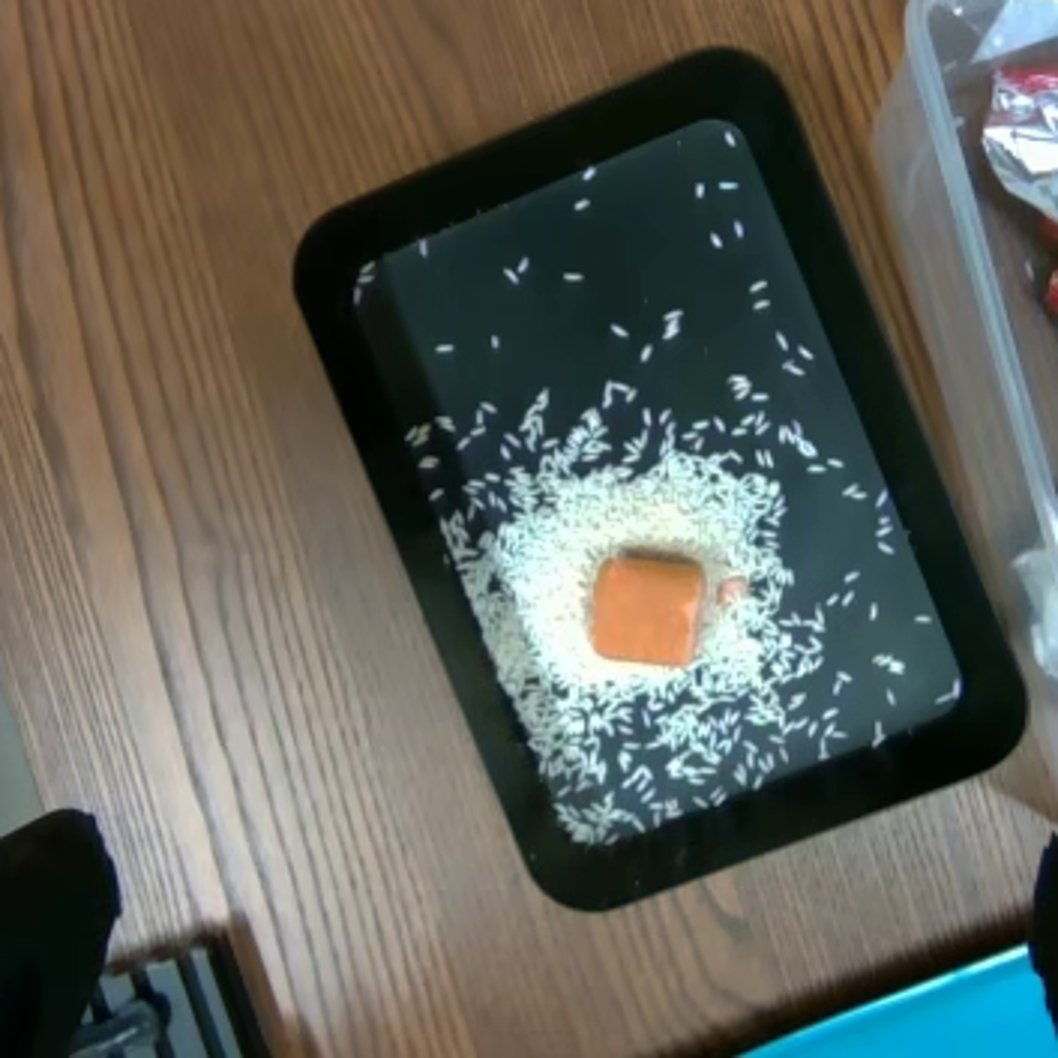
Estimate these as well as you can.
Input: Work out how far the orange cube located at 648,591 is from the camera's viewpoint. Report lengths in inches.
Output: 14.0 inches
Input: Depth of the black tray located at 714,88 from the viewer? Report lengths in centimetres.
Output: 36.7 centimetres
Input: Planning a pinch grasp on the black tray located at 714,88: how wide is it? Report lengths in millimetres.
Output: 200 millimetres
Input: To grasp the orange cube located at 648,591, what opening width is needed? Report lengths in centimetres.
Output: 3.7 centimetres
